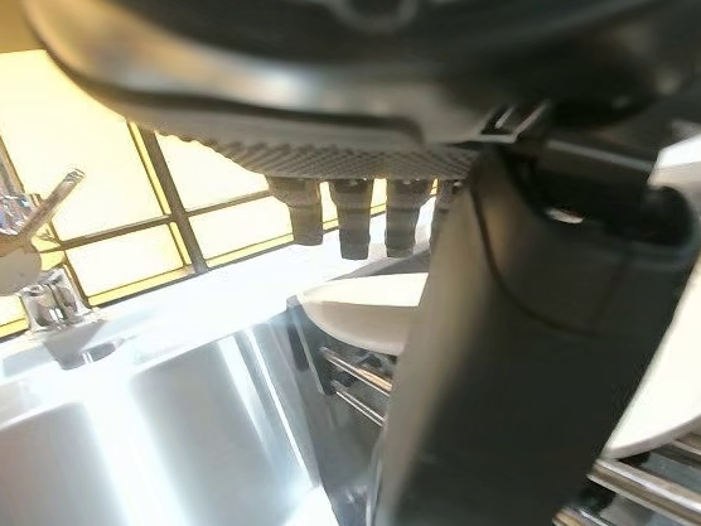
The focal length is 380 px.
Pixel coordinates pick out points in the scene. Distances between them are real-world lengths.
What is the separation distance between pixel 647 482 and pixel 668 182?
0.229 m

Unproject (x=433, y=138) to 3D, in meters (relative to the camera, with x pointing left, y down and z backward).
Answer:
(-0.013, -0.019, -0.060)

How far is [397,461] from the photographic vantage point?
0.233 feet

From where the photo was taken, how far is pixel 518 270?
0.048 metres

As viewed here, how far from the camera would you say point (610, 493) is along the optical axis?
128 millimetres

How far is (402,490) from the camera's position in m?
0.070

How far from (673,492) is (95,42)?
177 mm

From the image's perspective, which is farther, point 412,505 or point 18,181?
point 18,181

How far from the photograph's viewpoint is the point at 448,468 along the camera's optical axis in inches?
2.44

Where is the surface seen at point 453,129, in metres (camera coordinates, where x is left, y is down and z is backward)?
(-0.015, -0.020, -0.057)

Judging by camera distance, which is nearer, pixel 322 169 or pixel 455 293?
pixel 455 293

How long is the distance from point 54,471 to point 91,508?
0.126 feet

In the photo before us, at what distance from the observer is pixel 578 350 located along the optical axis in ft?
0.158

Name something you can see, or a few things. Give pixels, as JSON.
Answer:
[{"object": "chrome faucet", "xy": [17, 251]}, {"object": "steel basin", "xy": [155, 428]}]

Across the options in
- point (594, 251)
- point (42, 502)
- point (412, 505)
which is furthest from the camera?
point (42, 502)

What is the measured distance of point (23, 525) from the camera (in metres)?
0.271

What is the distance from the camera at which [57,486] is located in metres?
0.280

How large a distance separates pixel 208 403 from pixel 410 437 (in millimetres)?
298
